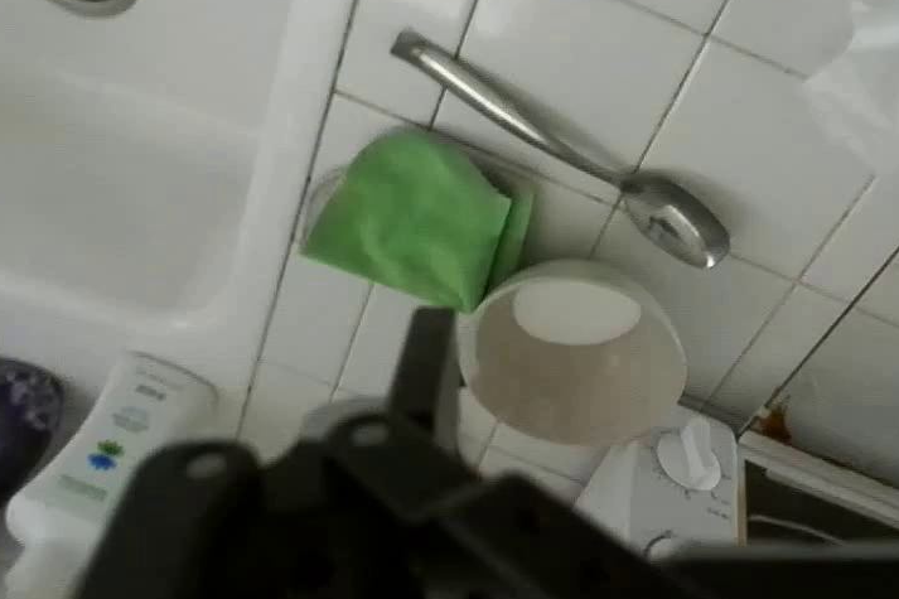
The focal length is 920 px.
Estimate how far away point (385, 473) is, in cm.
10.7
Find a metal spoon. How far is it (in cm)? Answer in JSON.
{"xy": [672, 217], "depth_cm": 49.0}
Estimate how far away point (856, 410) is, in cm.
57.4
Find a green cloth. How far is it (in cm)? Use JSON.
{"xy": [409, 226], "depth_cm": 52.0}
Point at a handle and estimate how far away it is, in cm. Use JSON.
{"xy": [414, 49], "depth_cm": 47.4}
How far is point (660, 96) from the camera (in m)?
0.473
